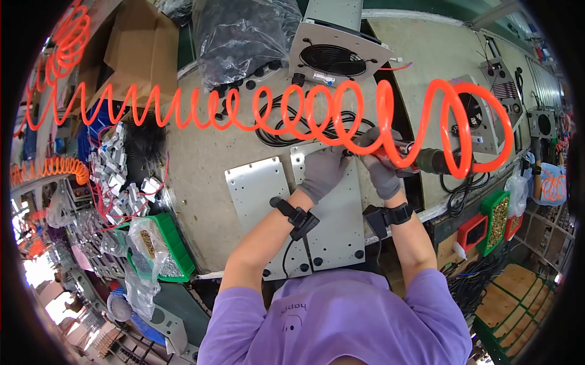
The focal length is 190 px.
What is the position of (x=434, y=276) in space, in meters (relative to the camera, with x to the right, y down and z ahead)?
(0.244, 0.171, 0.230)

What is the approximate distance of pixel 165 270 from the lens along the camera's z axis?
1.565 ft

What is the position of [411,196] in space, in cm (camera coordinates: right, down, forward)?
(53.0, 7.6, 74.7)

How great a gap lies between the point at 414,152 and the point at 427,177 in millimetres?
407

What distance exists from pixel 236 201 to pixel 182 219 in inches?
9.19

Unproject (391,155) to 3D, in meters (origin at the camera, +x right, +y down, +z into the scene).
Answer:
(0.076, -0.019, 0.135)

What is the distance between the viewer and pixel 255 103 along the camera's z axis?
25.2 cm

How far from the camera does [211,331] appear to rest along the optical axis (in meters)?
0.171

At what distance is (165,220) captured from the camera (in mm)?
459

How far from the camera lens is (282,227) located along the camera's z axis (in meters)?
0.342

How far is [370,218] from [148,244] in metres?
0.668

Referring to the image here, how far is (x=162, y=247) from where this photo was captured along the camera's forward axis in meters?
0.444

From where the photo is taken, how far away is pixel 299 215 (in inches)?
14.04

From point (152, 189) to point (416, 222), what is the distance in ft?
2.312

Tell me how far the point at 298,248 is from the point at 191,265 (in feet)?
1.255

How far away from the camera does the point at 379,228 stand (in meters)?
0.330

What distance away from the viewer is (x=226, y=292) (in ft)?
0.777

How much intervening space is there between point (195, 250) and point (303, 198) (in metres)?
0.428
